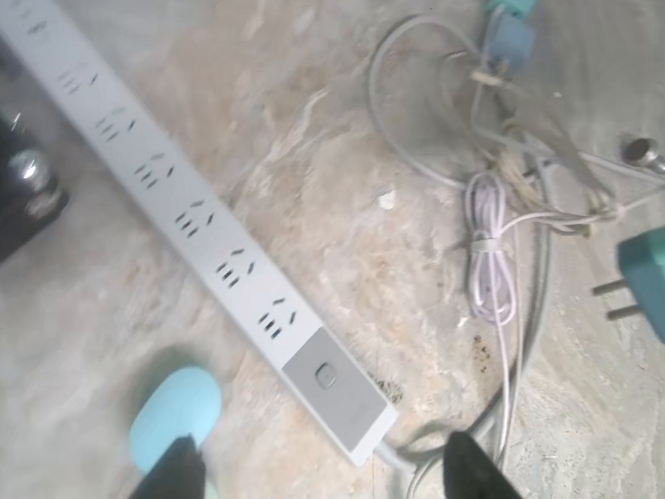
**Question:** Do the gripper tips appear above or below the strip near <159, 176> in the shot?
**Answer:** Below.

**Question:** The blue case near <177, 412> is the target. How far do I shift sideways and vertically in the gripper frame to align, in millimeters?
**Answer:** Left: 87mm, down: 122mm.

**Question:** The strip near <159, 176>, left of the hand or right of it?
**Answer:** Left.

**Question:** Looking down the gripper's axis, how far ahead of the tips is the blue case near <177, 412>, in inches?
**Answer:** Approx. 4.2in.

